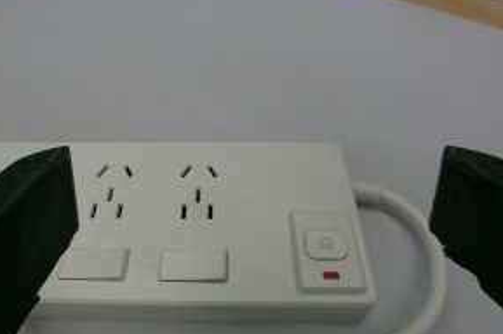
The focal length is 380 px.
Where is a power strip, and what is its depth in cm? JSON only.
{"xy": [218, 239], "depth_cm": 17.1}
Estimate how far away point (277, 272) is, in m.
0.160
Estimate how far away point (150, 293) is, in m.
0.156
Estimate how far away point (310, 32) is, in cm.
30.9
